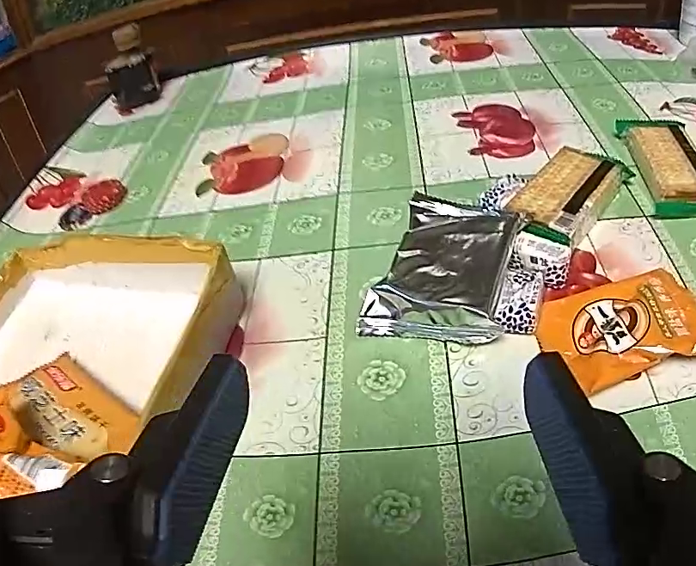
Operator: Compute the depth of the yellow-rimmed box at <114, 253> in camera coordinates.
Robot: Roughly 0.301 m from the viewpoint.
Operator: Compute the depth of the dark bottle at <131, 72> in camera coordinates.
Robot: Roughly 0.533 m from the viewpoint.
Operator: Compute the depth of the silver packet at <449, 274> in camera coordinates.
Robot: Roughly 0.261 m from the viewpoint.
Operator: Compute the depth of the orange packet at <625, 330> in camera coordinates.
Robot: Roughly 0.226 m from the viewpoint.
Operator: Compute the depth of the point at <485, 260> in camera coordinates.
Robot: Roughly 0.261 m from the viewpoint.
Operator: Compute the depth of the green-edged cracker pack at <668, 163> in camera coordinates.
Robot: Roughly 0.306 m from the viewpoint.
